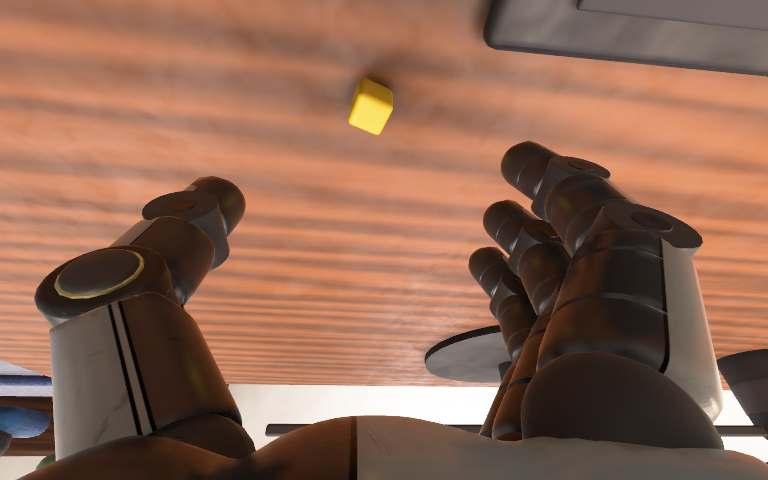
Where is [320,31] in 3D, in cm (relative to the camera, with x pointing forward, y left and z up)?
(16.9, 3.4, 11.3)

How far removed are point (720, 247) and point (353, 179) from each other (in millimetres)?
396

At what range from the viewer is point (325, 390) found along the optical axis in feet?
8.694

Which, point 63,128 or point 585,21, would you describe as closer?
point 585,21

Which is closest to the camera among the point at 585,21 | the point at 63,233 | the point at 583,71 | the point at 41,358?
the point at 585,21

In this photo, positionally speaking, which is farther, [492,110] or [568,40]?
[492,110]

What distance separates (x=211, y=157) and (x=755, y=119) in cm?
38.5

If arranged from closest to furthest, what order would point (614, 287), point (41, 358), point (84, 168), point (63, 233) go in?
1. point (614, 287)
2. point (84, 168)
3. point (63, 233)
4. point (41, 358)

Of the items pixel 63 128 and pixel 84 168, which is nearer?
pixel 63 128

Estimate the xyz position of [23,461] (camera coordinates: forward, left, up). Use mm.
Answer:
(2199, 2544, -1563)

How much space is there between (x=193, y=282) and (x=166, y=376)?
4.9 cm

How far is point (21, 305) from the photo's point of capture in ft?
1.405

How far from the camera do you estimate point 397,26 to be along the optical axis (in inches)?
6.60

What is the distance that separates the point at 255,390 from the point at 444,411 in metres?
1.597

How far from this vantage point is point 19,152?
23.0 centimetres

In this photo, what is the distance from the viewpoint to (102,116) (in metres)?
0.207

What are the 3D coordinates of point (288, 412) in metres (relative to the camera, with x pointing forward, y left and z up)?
(2.527, 0.775, -1.399)

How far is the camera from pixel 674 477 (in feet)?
0.103

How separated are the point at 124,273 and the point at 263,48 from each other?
0.148m

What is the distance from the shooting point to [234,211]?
0.462 feet

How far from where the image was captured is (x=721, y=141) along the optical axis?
0.744 ft

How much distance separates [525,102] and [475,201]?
9.1cm

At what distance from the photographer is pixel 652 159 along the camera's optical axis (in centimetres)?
23.9
